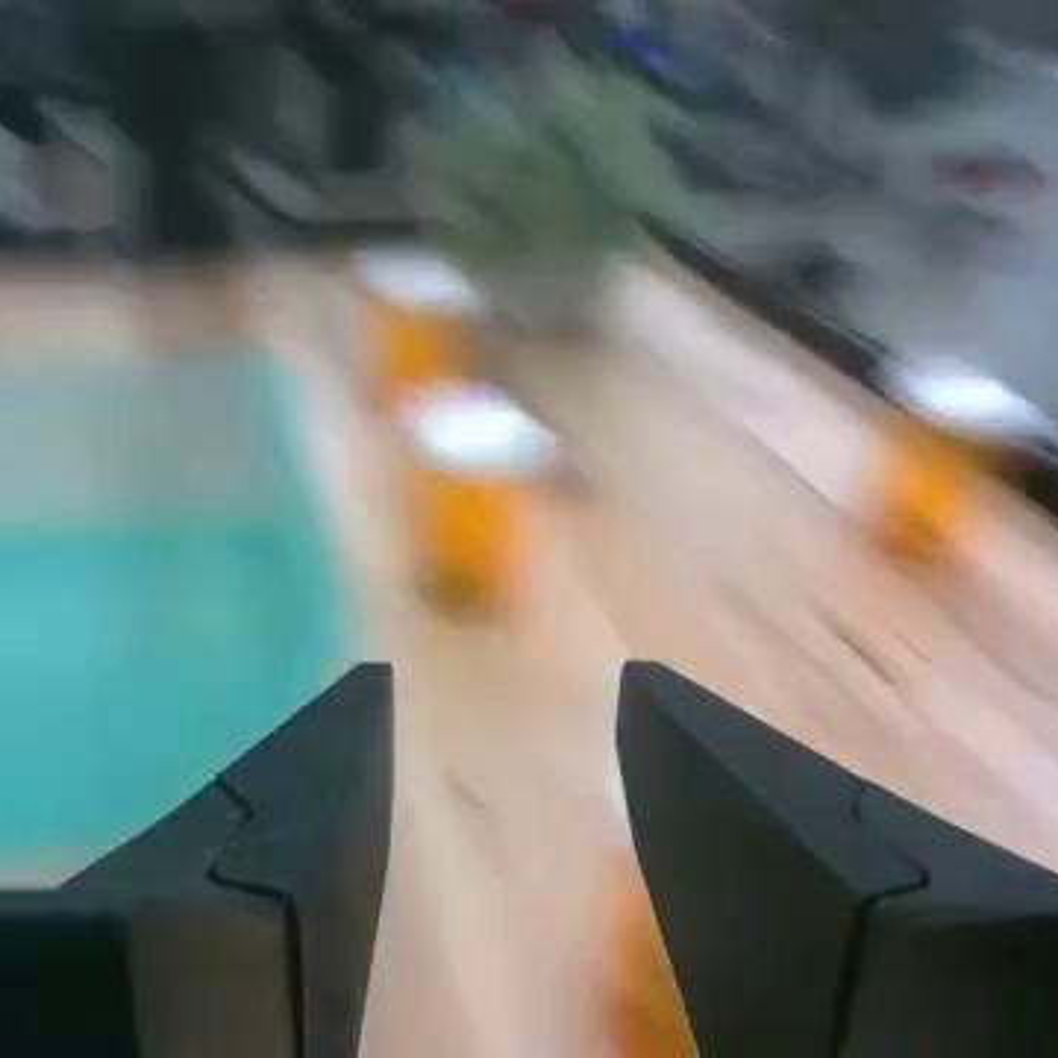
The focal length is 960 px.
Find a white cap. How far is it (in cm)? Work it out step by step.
Position in the image: (483, 439)
Edge pixels: (412, 432), (545, 432)
Apparent span = 545 - 412 = 133 px
True span ~ 4.3 cm
Depth = focal length * true span / apparent span = 960 * 4.3 / 133 = 31.0 cm
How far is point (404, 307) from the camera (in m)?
0.44
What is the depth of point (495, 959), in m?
0.23
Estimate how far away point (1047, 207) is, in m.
3.71
